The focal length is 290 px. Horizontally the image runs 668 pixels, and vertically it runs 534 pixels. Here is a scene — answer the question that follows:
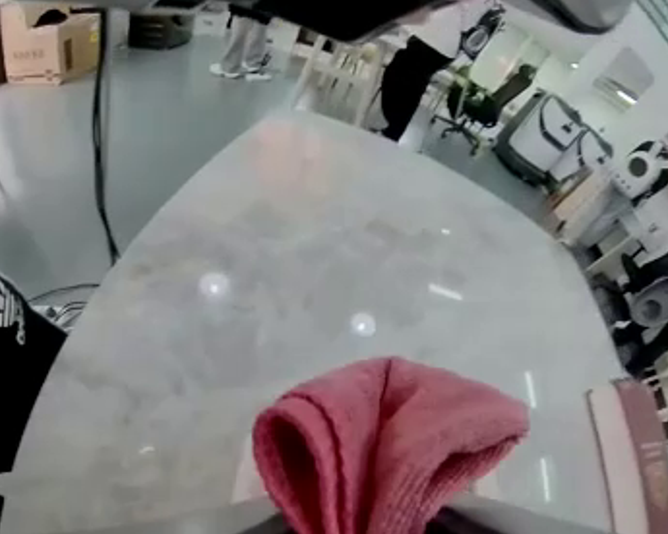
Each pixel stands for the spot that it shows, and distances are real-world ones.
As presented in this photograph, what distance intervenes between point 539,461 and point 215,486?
0.27 meters

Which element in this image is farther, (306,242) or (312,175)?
(312,175)

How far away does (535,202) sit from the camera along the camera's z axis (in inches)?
110.44

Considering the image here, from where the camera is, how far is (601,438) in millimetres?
214

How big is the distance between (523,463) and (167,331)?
0.975ft

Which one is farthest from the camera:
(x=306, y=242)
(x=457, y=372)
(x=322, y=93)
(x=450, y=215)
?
(x=322, y=93)

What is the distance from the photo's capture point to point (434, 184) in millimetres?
423

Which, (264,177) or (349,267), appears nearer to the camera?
(349,267)

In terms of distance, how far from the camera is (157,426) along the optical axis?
0.14m

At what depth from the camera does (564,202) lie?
2.80 metres

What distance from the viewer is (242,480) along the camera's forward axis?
12.1 centimetres

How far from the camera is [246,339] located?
0.611 ft

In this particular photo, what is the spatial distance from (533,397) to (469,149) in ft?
10.87

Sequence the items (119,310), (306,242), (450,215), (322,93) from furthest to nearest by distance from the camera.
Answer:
1. (322,93)
2. (450,215)
3. (306,242)
4. (119,310)

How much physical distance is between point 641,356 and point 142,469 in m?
3.25

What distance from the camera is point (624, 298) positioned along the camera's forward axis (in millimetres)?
2123

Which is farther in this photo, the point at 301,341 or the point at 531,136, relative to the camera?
the point at 531,136

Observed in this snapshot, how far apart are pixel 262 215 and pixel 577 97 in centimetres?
472.8

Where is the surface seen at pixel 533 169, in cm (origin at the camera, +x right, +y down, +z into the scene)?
(219.9, -122.9, 290.0)

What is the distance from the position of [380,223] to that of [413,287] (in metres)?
0.08

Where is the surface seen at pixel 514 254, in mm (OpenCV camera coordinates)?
(262, -29, 385)

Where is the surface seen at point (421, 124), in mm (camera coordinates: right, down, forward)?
(845, -1495, 2891)

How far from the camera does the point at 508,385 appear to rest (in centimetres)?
22.7
